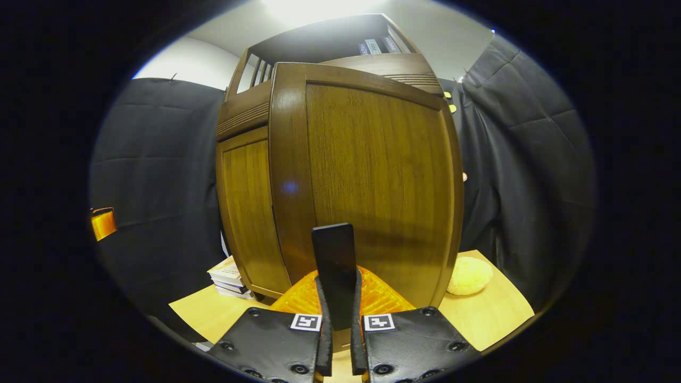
farthest of the spot at (306, 227) and the spot at (225, 181): the spot at (225, 181)
depth to the spot at (318, 180): 17 centimeters
line length the spot at (461, 127) to the spot at (234, 243): 138 centimeters
the spot at (461, 127) z distance from camera: 87 centimeters
